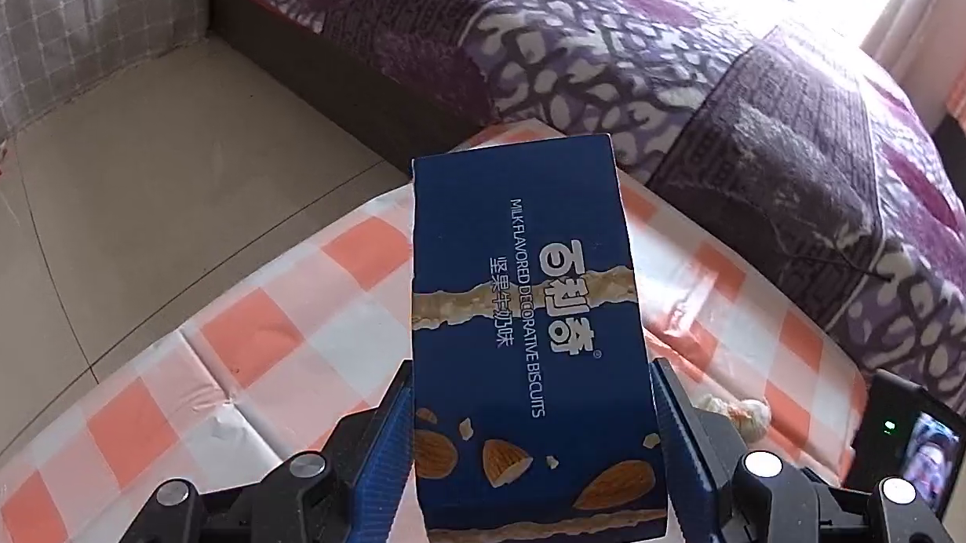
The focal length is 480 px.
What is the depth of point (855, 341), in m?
0.454
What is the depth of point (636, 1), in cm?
68.9
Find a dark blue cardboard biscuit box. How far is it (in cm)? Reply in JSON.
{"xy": [538, 450], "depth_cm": 9.8}
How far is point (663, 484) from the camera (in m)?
0.094
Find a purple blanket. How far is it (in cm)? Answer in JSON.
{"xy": [552, 11], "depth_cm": 56.0}
